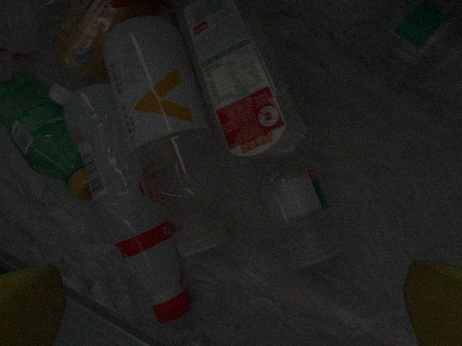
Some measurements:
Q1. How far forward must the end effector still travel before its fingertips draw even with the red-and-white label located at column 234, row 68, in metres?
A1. 0.172 m.

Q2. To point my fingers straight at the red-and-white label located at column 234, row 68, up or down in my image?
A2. Up.

